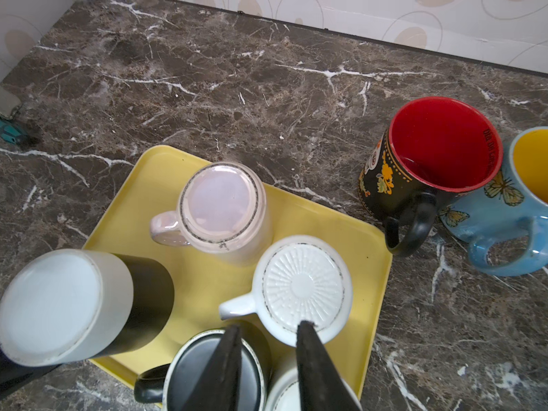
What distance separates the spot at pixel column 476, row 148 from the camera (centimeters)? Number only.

24.6

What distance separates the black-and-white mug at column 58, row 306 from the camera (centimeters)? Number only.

15.1

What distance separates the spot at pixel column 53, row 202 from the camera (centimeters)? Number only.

34.5

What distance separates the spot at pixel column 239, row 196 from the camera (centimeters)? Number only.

20.7

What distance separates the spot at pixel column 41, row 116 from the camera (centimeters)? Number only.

40.3

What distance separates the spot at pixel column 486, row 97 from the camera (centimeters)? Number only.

38.1

